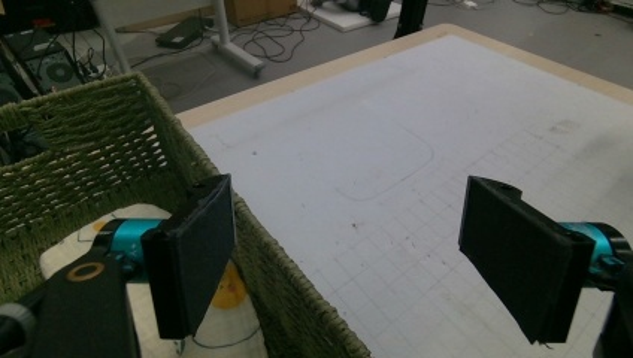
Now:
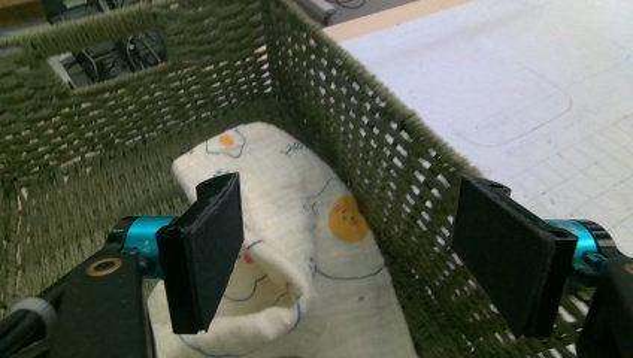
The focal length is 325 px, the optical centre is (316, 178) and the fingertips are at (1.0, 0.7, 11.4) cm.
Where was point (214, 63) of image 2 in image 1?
[99, 147]
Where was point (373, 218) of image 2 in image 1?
[250, 282]
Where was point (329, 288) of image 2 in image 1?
out of view
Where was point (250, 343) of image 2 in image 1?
out of view
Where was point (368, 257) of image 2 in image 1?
[243, 321]
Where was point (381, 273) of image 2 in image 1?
[255, 336]
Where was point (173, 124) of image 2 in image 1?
[62, 207]
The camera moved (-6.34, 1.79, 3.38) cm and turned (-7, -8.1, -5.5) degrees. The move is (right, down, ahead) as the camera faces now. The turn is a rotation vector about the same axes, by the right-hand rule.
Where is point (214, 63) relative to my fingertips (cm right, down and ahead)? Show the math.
Match in image 1: (99, 147)
Lens distortion: small
Without the rotation = (99, 147) rotated by (7, 8.1, 5.5) degrees = (162, 93)
Parallax in x = 162 - 214 = -52 px
Pixels from centre = 162 - 316 = -154 px
Depth = (focal length · move right - pixels from centre · move ahead) / parallax = (325 · (-6.34) - (-154) · 3.38) / (-52) = (-2060.5 - (-520.52)) / (-52) = -1539.98 / (-52) = 29.6 cm
Right of the camera ≈ -9.4 cm
Down from the camera ≈ -10.6 cm
From the fingertips = (right, down, depth) - fingertips = (-9.4, -10.6, 29.6) - (1.0, 0.7, 11.4) = (-10.4, -11.3, 18.2) cm
Would closing now pinch that exact spot? no
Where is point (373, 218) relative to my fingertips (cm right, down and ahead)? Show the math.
Match in image 1: (250, 282)
Lens distortion: small
Without the rotation = (250, 282) rotated by (7, 8.1, 5.5) degrees = (291, 234)
Parallax in x = 291 - 373 = -82 px
Pixels from centre = 291 - 316 = -25 px
Depth = (focal length · move right - pixels from centre · move ahead) / parallax = (325 · (-6.34) - (-25) · 3.38) / (-82) = (-2060.5 - (-84.5)) / (-82) = -1976 / (-82) = 24.1 cm
Right of the camera = (x - centre x) · depth / focal length = (373 - 316) · 24.1 / 325 = 4.2 cm
Down from the camera = (y - centre y) · depth / focal length = (218 - 178) · 24.1 / 325 = 3.0 cm
From the fingertips = (right, down, depth) - fingertips = (4.2, 3.0, 24.1) - (1.0, 0.7, 11.4) = (3.2, 2.3, 12.7) cm
Would closing now pinch that exact spot? no
